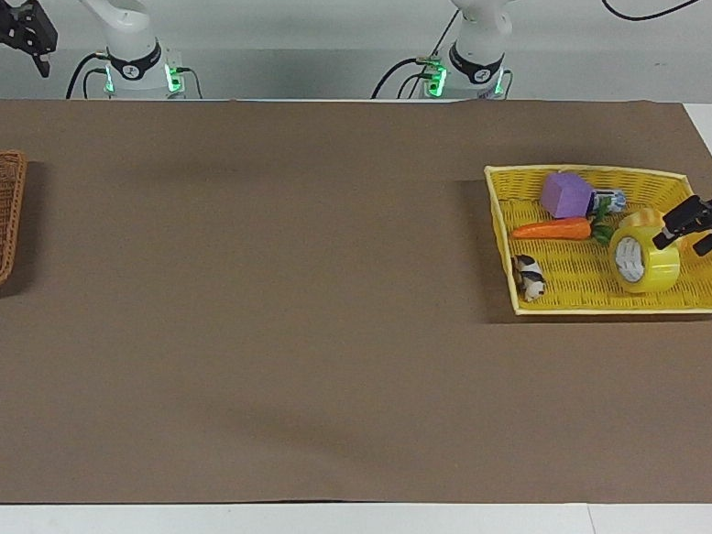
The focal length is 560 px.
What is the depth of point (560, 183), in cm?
101.2
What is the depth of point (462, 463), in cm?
81.1
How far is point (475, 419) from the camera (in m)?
0.85
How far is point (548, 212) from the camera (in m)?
1.04
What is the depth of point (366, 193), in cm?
110.1
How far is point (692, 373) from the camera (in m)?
0.90
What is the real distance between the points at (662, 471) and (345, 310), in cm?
50.8
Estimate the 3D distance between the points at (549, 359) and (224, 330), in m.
0.53
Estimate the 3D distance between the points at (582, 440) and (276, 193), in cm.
64.8
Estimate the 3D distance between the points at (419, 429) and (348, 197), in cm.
43.9
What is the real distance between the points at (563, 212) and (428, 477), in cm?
52.5
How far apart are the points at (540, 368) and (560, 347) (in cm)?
5.4
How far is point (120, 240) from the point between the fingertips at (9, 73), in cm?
39.1
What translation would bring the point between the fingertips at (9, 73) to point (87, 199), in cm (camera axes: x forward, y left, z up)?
36.6, 3.5, -15.7
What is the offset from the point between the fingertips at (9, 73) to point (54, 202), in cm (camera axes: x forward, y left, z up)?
35.8, 9.5, -16.4
